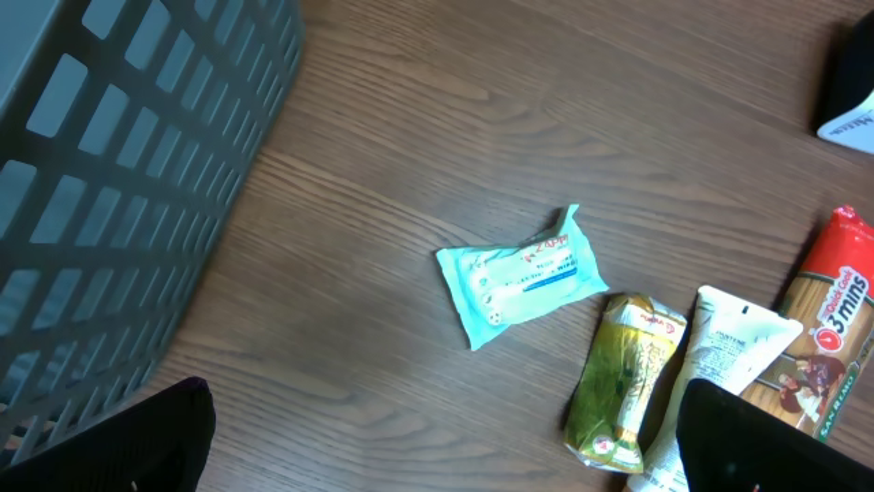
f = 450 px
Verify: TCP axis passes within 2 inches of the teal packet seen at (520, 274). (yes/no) no
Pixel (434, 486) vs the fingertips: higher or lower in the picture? lower
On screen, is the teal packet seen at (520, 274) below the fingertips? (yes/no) no
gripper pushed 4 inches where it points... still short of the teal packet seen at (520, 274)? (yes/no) yes
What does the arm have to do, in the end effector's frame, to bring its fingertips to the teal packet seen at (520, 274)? 2.5 inches right, 3.9 inches down and 9.2 inches forward
